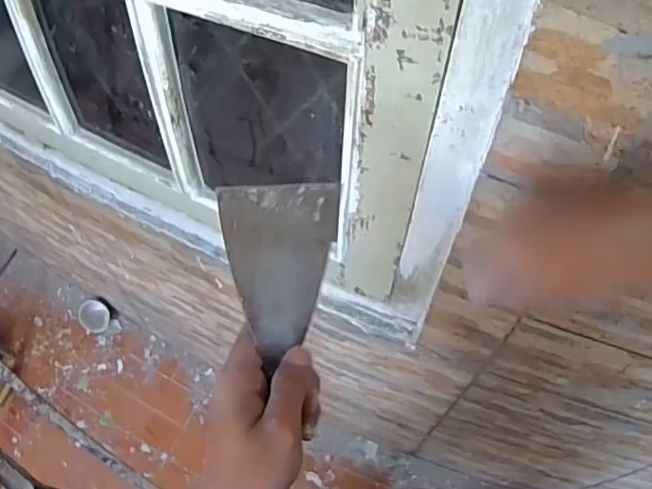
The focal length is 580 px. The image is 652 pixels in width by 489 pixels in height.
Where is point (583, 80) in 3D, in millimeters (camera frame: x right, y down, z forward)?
(176, -110, 360)

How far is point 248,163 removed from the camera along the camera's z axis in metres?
0.699

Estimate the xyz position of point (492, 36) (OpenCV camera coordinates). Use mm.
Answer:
(120, -148, 388)

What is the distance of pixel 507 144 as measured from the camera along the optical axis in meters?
0.442

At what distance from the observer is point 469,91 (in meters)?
0.441

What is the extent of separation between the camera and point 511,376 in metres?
0.776

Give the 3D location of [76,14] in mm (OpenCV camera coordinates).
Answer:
(-309, -264, 619)

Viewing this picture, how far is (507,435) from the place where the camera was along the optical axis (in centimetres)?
100.8

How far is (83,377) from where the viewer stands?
1.531 metres

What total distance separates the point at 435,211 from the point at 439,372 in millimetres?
371

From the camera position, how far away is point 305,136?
1.973 ft

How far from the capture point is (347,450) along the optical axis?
55.91 inches

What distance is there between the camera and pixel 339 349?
974 millimetres

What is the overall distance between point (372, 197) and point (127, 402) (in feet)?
3.788

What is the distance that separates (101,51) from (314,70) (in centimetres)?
30.8
